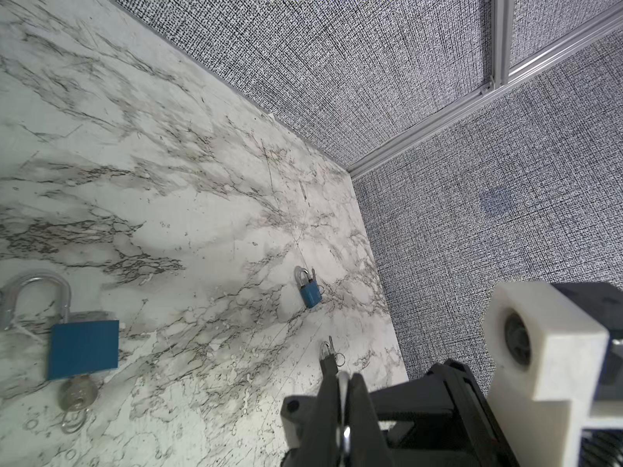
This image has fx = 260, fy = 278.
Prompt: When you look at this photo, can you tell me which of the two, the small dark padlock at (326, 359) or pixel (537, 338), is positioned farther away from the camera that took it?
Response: I think the small dark padlock at (326, 359).

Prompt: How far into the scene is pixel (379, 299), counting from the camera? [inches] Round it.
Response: Around 27 in.

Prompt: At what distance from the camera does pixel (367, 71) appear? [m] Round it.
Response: Maybe 0.58 m.

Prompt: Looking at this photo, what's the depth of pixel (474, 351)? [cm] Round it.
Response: That's 63 cm.

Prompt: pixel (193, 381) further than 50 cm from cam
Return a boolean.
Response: False

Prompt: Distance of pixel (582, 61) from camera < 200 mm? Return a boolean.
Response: False

